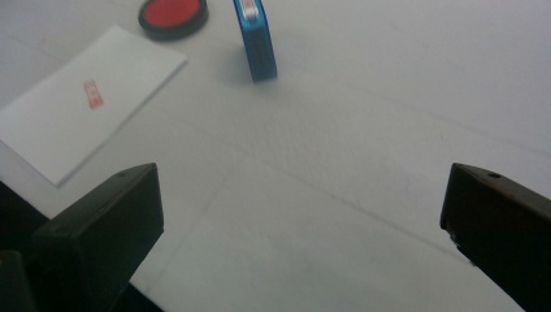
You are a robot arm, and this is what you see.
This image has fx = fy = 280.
Q: How far does the camera sit from the spot at x=111, y=216? Answer in a sentence.
A: The spot at x=111, y=216 has a depth from the camera of 65 mm.
Q: how far is the spot at x=48, y=117 from the spot at x=111, y=216 in real life
Answer in a sentence.
A: The estimated distance from the spot at x=48, y=117 to the spot at x=111, y=216 is 236 mm.
Q: What is the depth value of the spot at x=48, y=117? Answer in a sentence.
A: Along the camera's viewing axis, the spot at x=48, y=117 is 238 mm out.
Q: What margin of depth does the spot at x=16, y=133 have over the spot at x=294, y=215? Answer in a sentence.
A: The depth gap between the spot at x=294, y=215 and the farther spot at x=16, y=133 is 53 mm.
Q: what is distance of the spot at x=225, y=168 to the camera
Answer in a sentence.
A: The spot at x=225, y=168 appears at a camera distance of 200 mm.
Q: In the actual world, the spot at x=16, y=133 is how far from the spot at x=165, y=182? Answer in a sentence.
A: The spot at x=165, y=182 lies at a distance from the spot at x=16, y=133 of about 146 mm.
